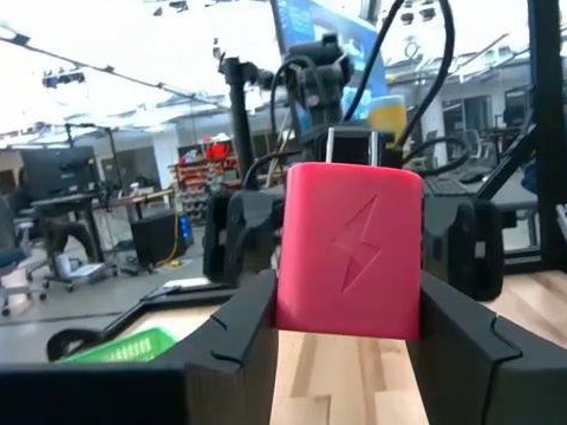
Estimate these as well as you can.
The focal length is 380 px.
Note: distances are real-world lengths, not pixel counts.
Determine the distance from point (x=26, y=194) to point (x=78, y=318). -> 141 centimetres
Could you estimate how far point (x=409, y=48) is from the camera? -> 439 centimetres
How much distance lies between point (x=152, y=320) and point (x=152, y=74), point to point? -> 466 centimetres
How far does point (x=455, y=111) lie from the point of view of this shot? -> 431 centimetres
